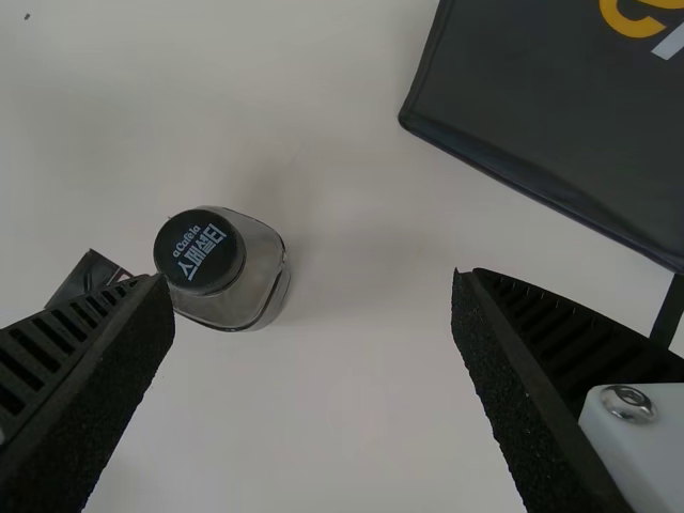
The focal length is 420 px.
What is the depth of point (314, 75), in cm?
39.7
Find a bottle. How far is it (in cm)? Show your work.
Pixel: (254, 280)
Endpoints: (202, 324), (239, 213)
Apparent size = √((239 - 202)² + (324 - 213)²) = 117 px
Physical size ≈ 6.4 cm
Depth = focal length × physical size / apparent size = 420 × 6.4 / 117 = 23.0 cm
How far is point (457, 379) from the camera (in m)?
0.346
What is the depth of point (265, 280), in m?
0.232
